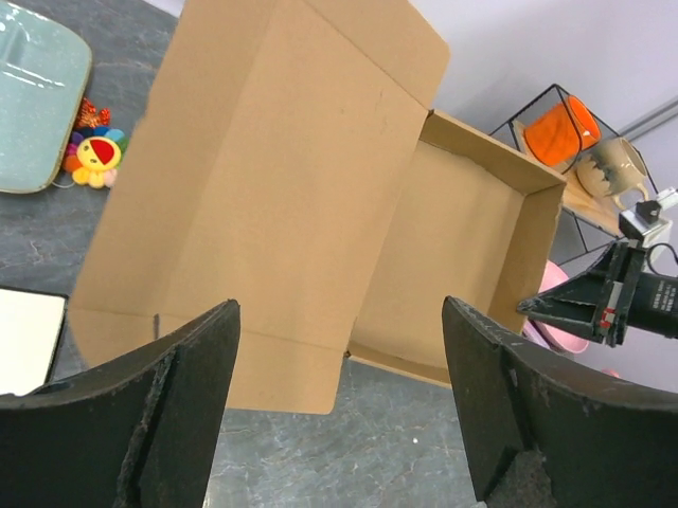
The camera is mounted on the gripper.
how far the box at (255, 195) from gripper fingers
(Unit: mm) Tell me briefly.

From the end effector fingertips to the box at (255, 195) it is 182 millimetres.

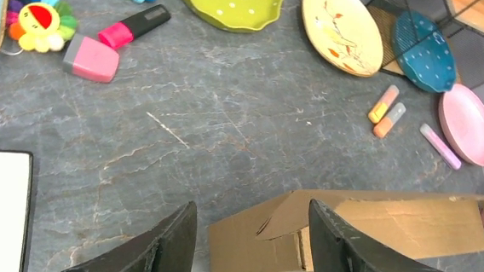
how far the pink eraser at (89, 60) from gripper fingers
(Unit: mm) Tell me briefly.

From the end effector fingertips to the pink eraser at (89, 60) it is 322 millimetres.

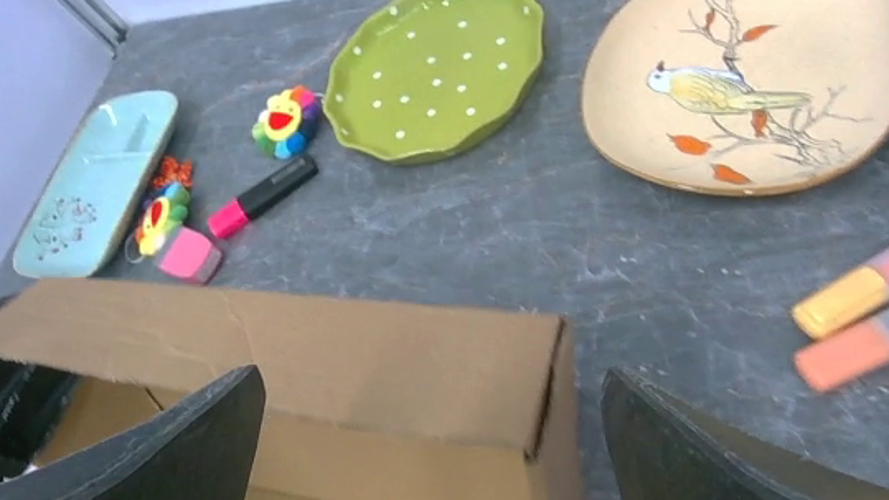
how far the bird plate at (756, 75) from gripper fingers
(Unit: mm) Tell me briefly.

From the end effector fingertips to the bird plate at (756, 75) it is 384 millimetres.

